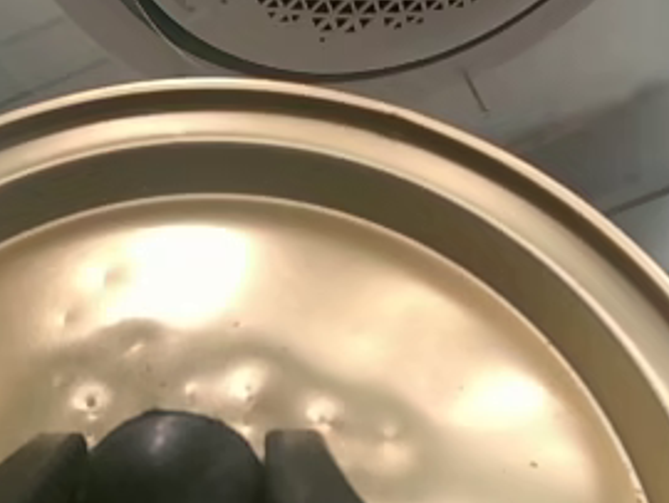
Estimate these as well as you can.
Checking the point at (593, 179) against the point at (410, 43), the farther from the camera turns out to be the point at (593, 179).
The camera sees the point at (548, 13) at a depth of 1.59 meters.
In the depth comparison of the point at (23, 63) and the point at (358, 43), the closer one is the point at (358, 43).
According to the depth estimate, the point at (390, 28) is 1.48 meters from the camera.
